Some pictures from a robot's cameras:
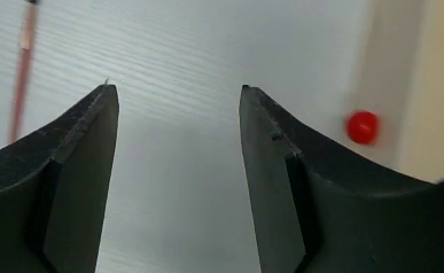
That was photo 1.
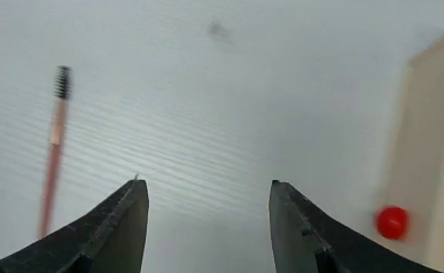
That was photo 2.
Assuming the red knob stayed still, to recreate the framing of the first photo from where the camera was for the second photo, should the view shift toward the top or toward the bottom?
Toward the bottom
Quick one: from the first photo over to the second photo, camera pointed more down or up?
Up
